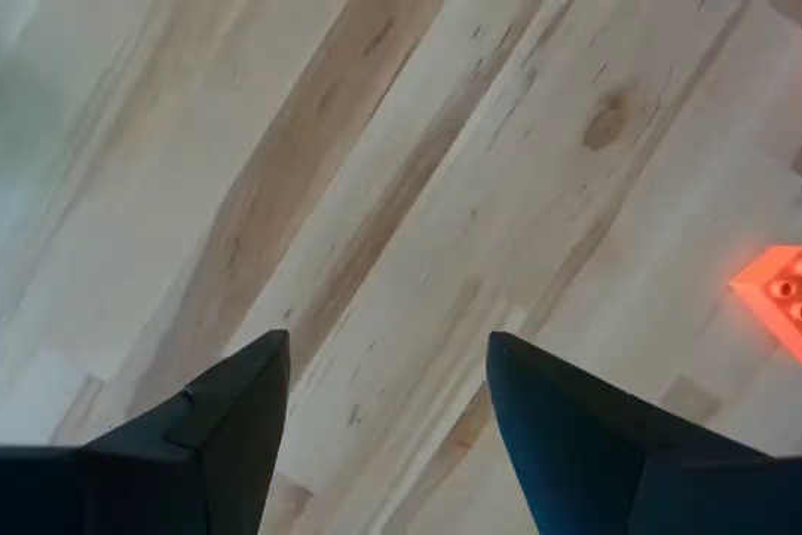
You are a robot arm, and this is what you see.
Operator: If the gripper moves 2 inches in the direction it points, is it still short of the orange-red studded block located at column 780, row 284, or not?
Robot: yes
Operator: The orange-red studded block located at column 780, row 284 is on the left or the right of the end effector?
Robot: Relative to the end effector, the orange-red studded block located at column 780, row 284 falls on the right.
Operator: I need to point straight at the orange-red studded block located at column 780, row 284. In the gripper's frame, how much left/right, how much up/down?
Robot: Aligning the claw with the orange-red studded block located at column 780, row 284 in the tool frame takes 8.4 inches to the right and 1.4 inches down.
